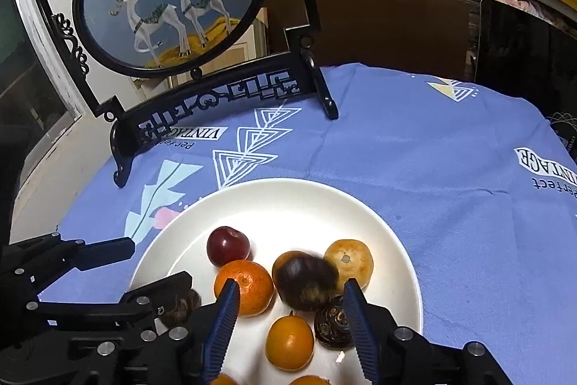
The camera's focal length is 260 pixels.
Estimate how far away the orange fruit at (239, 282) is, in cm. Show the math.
Physical size ≈ 4.5 cm
Edges: (221, 268), (268, 304)
Apparent size = sqrt((268 - 221)^2 + (304 - 268)^2) = 59 px
Distance = focal length * physical size / apparent size = 260 * 4.5 / 59 = 19.8 cm
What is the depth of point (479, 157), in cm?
25.8
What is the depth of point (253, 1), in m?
0.256
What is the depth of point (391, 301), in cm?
17.7
